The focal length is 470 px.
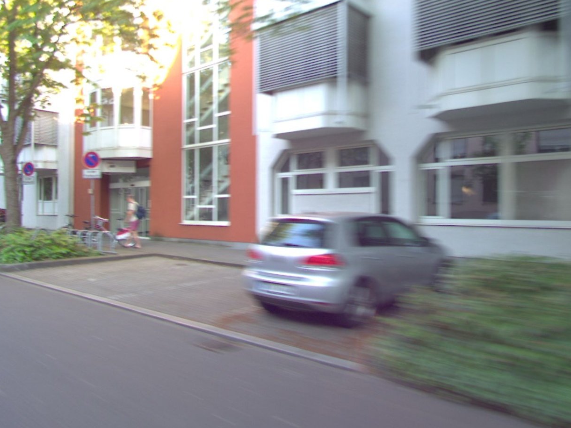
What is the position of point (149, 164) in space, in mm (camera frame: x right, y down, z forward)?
(-5594, -2002, 19088)

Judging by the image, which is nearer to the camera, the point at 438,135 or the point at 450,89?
the point at 450,89

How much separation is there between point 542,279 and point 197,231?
13319 millimetres

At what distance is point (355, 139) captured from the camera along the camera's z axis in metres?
12.3

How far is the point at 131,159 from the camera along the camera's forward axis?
18584 millimetres

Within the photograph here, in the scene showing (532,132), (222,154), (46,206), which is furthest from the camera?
(46,206)

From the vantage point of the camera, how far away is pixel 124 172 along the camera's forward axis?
1957 cm

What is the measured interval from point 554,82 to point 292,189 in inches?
298

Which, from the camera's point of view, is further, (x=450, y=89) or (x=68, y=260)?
(x=68, y=260)

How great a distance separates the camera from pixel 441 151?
13.0 metres

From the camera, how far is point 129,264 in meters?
13.1

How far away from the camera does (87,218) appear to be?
890 inches

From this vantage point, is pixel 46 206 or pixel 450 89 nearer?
pixel 450 89

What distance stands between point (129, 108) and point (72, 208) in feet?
19.1

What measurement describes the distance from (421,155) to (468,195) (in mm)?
3930

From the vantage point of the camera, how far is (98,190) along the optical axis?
21614 mm

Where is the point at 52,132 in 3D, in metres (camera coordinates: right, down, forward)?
(-12.06, -4.07, 23.90)

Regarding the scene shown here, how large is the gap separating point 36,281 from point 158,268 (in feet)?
9.49

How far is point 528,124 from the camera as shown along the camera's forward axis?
9898mm

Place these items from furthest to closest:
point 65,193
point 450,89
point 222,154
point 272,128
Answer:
1. point 65,193
2. point 222,154
3. point 272,128
4. point 450,89

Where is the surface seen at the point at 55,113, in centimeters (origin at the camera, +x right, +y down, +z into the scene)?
(-1193, -508, 2403)

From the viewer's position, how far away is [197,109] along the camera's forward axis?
677 inches

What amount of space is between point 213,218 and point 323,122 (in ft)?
27.6
